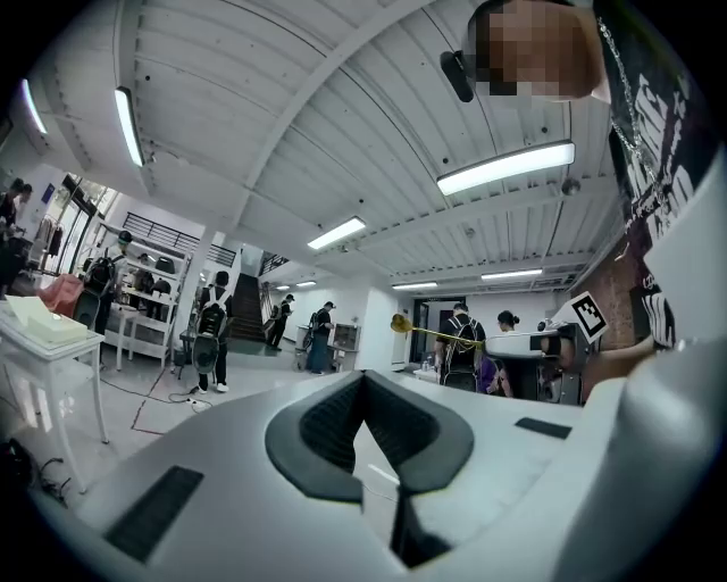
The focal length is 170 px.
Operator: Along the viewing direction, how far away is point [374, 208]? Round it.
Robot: 2.3 m from the camera.
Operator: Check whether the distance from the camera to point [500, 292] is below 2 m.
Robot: no
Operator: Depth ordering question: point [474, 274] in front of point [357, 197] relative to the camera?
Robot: no
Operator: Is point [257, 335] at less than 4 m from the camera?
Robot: no
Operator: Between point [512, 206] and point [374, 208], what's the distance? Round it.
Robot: My estimate is 1.8 m.
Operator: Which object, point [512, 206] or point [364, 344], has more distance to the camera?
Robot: Point [364, 344], it's more distant.
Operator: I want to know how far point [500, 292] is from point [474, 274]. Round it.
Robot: My estimate is 1.6 m.
